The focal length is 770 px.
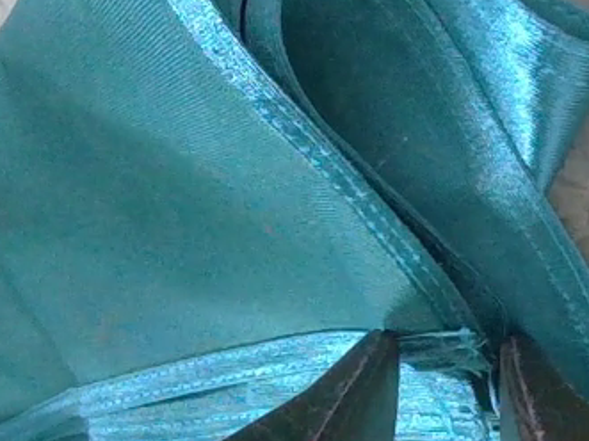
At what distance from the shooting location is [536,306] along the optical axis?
0.424 feet

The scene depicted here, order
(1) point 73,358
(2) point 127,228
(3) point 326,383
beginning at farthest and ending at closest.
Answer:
(1) point 73,358 → (2) point 127,228 → (3) point 326,383

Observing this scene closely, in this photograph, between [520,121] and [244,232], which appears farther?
[244,232]

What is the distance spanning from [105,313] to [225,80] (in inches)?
3.92

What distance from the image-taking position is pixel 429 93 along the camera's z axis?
0.416 feet

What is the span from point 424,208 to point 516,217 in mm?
17

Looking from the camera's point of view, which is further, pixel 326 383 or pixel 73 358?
pixel 73 358

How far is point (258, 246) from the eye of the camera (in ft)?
0.512

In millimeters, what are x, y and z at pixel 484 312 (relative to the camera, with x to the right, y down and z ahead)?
(34, 16, 134)

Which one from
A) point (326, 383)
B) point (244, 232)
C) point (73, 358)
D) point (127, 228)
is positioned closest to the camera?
point (326, 383)

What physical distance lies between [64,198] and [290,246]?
65 mm

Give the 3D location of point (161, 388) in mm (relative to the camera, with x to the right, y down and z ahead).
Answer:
(-32, 42, 202)

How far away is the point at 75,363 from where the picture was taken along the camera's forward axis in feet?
0.740

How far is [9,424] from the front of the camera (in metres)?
0.254

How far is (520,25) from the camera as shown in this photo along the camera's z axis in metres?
0.110

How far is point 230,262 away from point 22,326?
0.311ft

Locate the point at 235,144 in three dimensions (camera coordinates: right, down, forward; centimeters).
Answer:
(-0.9, -1.2, 13.4)

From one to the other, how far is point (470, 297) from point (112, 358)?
112mm

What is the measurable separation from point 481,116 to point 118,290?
10.9 centimetres

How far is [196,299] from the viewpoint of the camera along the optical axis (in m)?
0.182

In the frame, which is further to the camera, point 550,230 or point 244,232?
point 244,232

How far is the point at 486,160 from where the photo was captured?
0.409ft

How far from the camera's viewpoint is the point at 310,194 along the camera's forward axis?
13.2 centimetres
